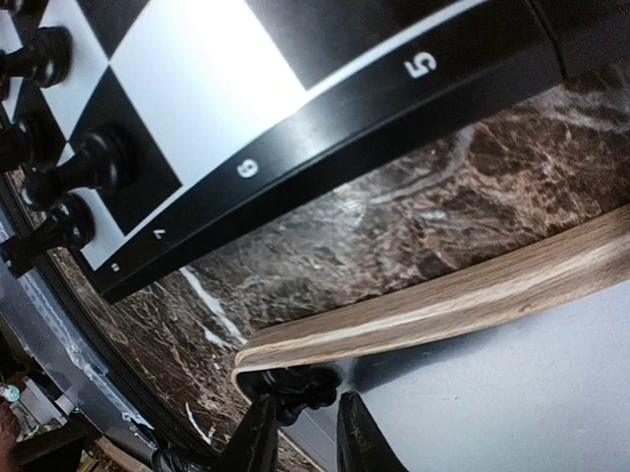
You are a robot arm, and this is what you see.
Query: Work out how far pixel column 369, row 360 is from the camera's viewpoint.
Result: Somewhere near 8.9 cm.
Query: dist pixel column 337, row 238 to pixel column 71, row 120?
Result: Roughly 7.3 cm in a straight line.
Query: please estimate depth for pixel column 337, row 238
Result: 7.4 cm or so.
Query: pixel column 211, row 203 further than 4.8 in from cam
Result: No
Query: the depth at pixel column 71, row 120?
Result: About 6.8 cm.
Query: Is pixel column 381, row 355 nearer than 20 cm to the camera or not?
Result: Yes
